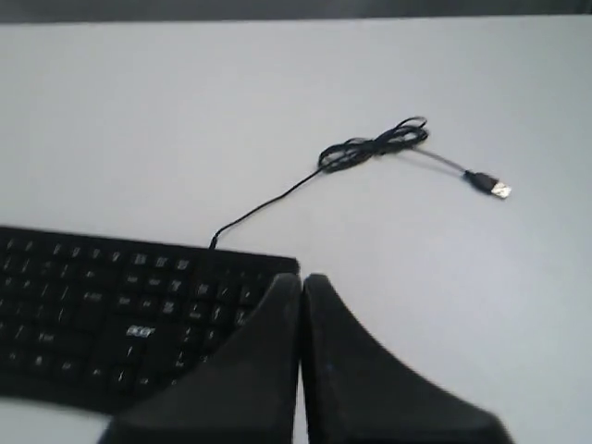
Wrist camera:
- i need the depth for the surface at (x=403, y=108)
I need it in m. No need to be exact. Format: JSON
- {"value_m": 0.49}
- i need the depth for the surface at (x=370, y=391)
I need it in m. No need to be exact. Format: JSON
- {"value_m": 0.06}
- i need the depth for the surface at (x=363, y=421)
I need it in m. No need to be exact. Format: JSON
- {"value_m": 0.05}
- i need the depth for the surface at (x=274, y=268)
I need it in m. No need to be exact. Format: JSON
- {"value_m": 0.38}
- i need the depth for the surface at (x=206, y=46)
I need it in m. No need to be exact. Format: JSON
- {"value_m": 0.59}
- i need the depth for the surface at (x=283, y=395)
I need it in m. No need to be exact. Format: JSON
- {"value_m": 0.06}
